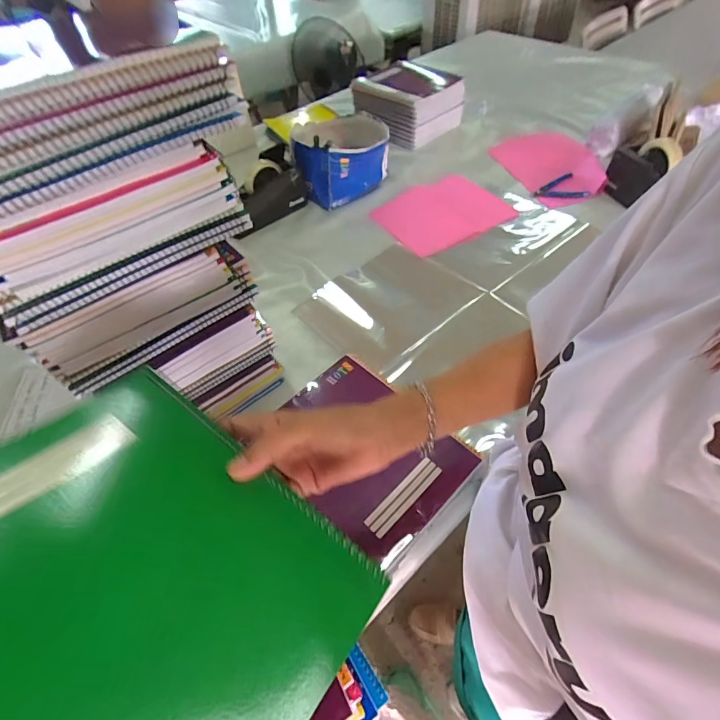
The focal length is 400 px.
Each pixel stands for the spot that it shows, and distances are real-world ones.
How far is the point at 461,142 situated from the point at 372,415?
3.259ft

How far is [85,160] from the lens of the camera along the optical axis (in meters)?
0.302

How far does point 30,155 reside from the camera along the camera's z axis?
0.931 feet

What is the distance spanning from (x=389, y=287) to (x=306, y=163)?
35.5cm

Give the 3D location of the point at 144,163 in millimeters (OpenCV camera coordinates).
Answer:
(-177, -161, 327)

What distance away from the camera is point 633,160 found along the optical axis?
786 mm

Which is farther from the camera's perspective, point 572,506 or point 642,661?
point 572,506

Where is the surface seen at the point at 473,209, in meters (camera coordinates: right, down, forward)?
(0.258, -0.344, 0.909)

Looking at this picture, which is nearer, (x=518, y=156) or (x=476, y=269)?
(x=476, y=269)

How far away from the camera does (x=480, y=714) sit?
1.562 feet

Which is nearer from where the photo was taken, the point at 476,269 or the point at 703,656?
the point at 703,656

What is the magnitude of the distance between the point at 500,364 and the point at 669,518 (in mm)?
189

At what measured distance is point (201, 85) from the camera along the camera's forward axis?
0.329m

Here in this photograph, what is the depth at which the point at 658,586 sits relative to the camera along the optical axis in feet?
0.620

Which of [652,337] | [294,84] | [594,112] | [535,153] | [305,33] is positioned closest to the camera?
[652,337]

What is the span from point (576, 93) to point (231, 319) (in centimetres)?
120.2

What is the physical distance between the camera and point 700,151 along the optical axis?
0.724 feet

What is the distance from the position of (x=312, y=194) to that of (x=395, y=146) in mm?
292

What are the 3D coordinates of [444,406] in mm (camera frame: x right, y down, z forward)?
(73, 40, 346)

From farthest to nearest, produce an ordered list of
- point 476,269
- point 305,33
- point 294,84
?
point 294,84
point 305,33
point 476,269

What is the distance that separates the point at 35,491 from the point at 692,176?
0.431 meters

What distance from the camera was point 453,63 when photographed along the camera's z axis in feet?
4.315

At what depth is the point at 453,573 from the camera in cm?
108.7
